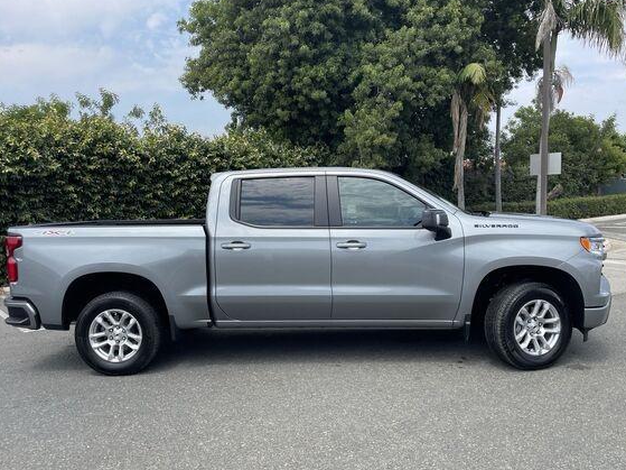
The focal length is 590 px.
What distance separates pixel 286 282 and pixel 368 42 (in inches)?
452

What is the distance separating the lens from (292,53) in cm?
1451

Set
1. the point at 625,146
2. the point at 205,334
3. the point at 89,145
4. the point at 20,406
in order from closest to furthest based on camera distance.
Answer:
the point at 20,406 < the point at 205,334 < the point at 89,145 < the point at 625,146

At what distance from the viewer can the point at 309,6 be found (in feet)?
47.1

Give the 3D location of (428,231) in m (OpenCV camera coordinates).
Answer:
(1.03, -0.03, 5.29)

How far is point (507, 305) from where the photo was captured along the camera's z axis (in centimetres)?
518

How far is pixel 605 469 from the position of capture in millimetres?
3441

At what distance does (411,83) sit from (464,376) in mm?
10574

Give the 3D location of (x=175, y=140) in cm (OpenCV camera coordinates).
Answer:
(-274, -187, 1178)

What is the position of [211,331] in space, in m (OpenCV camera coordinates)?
(-1.21, 1.14, 7.01)

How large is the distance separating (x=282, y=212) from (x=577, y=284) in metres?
2.72

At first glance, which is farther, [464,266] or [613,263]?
[613,263]

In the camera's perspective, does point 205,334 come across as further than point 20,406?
Yes

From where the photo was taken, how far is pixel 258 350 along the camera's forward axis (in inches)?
242

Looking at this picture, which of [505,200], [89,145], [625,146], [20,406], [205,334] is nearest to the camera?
[20,406]

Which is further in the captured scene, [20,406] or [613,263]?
[613,263]

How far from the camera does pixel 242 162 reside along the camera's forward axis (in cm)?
1257

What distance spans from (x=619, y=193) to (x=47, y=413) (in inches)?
1315

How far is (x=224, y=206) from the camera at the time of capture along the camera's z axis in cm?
548

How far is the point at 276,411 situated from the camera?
4.48 metres

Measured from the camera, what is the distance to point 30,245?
535 centimetres

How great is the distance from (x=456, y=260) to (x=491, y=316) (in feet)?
1.99

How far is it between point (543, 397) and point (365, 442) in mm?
1631
